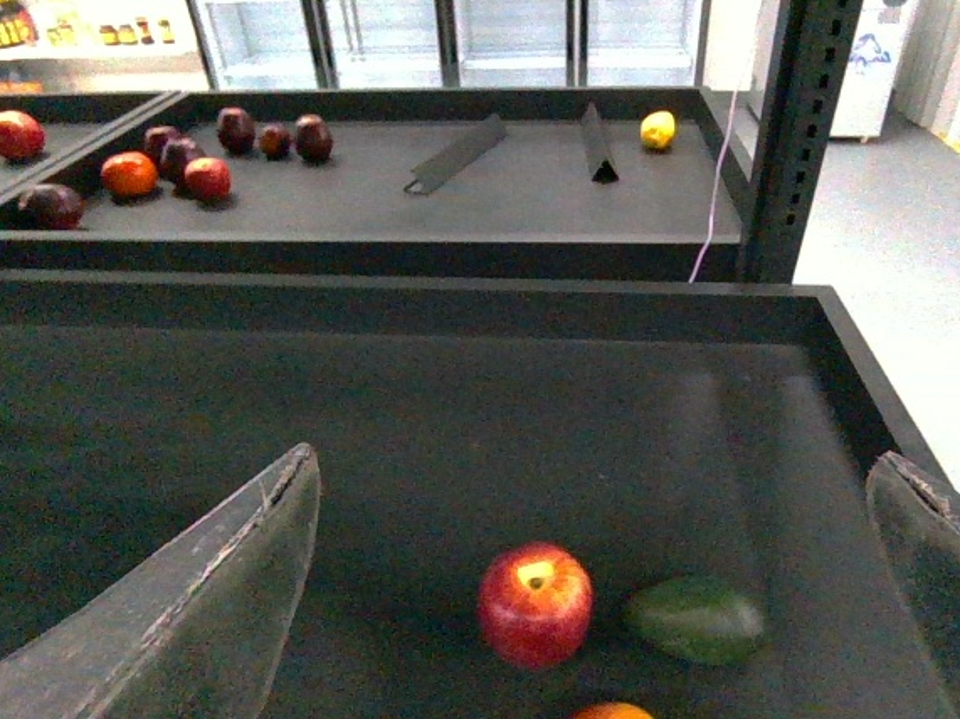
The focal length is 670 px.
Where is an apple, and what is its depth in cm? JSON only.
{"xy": [535, 593], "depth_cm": 45.4}
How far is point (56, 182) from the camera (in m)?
1.128
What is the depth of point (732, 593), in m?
0.472
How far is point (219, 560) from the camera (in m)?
0.074
